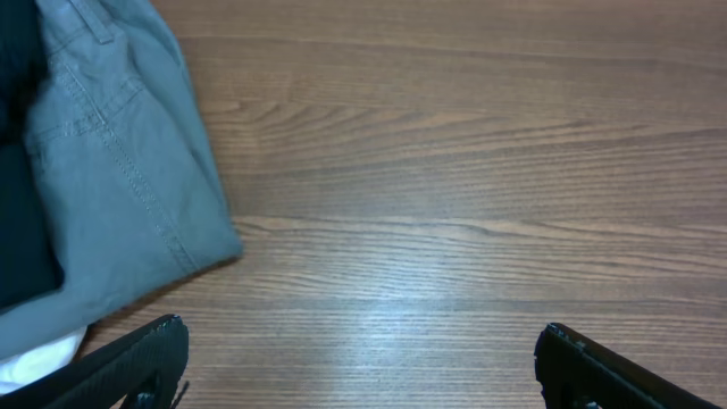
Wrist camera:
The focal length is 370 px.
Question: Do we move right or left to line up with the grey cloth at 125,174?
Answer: My answer: left.

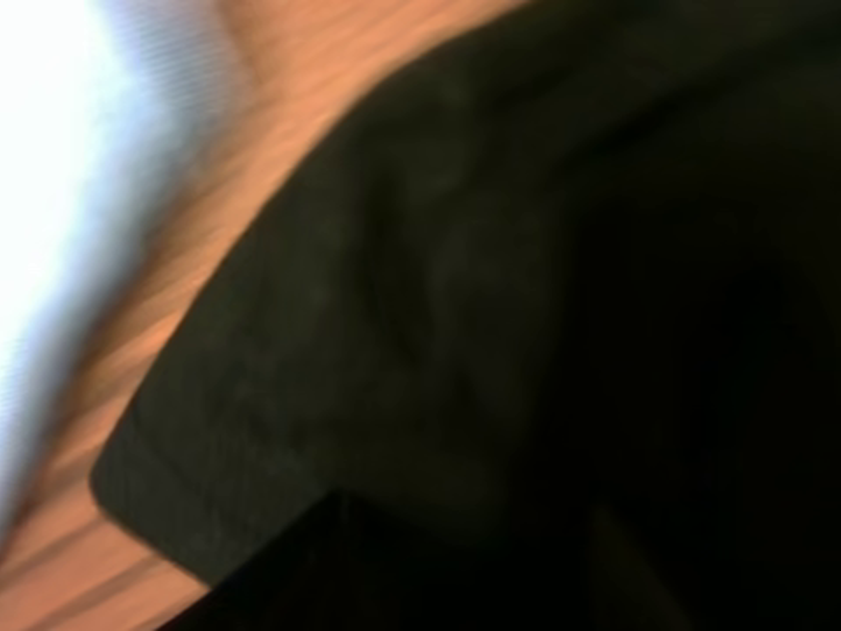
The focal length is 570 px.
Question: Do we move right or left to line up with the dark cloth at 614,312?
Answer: My answer: right.

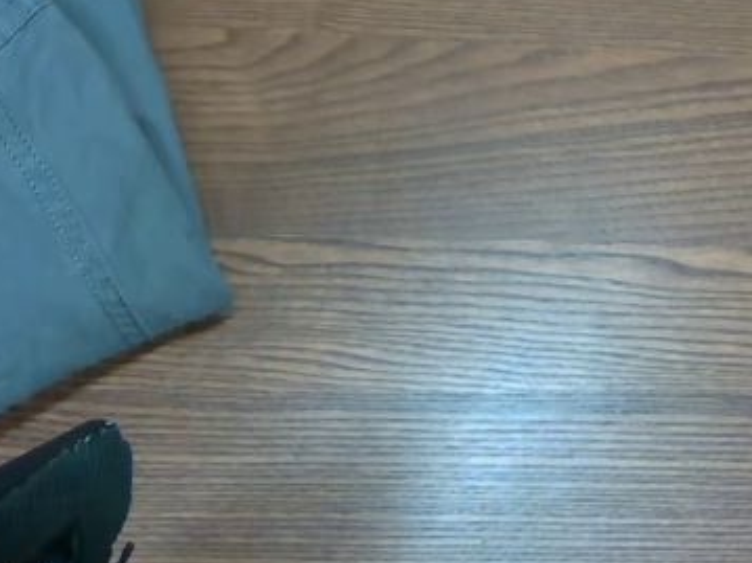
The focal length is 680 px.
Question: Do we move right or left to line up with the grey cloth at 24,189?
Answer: My answer: left.

